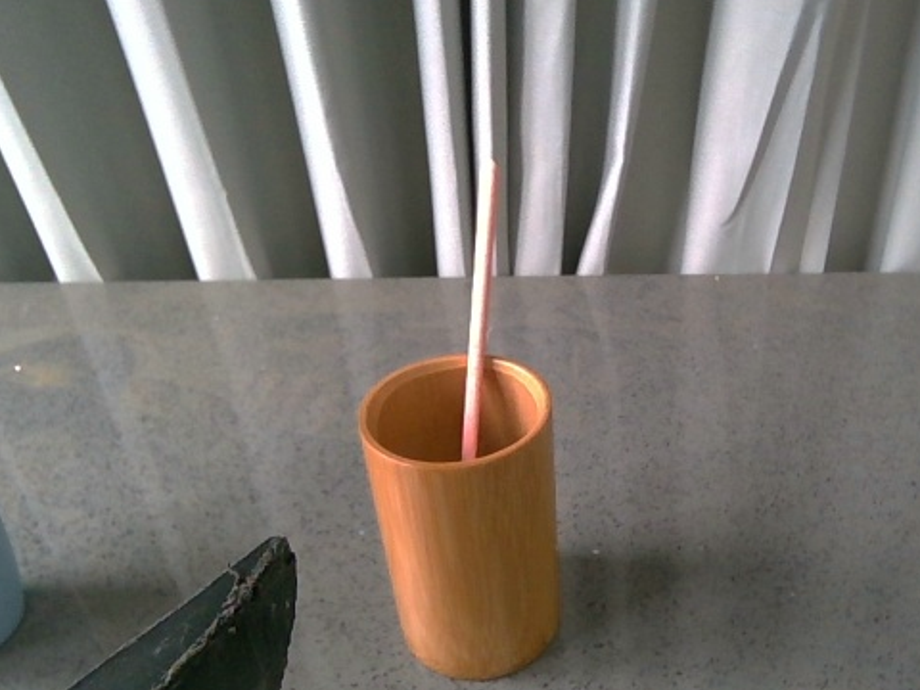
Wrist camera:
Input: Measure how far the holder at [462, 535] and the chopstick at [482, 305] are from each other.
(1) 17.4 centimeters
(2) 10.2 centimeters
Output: 2
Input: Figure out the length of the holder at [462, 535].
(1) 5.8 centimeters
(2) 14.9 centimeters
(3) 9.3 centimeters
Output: 2
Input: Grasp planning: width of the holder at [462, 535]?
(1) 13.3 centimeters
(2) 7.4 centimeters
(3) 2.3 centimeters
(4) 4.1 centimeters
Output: 2
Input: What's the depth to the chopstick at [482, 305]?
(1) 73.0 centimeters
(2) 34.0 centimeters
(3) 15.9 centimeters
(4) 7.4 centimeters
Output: 2
